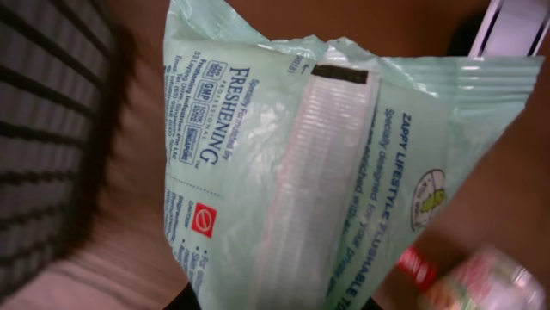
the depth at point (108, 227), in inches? 14.7 in
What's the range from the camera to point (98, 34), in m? 0.261 m
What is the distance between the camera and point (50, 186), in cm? 29.2 cm
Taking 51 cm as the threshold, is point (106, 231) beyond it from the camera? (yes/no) no
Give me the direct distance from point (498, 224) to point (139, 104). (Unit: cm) 56.6 cm
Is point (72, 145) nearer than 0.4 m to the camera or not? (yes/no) yes
